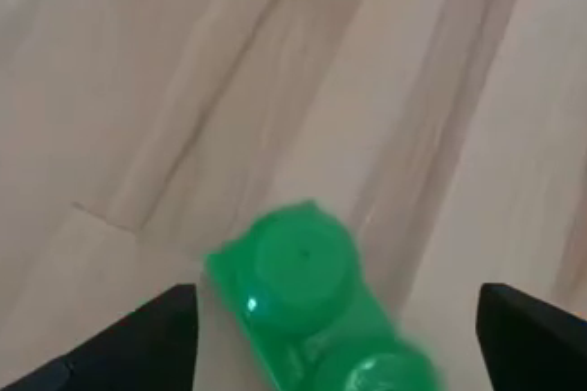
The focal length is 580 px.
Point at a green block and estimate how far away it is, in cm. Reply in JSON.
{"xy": [357, 384], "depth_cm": 12.2}
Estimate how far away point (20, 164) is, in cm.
16.6
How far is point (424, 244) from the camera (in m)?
0.169
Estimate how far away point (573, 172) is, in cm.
18.1
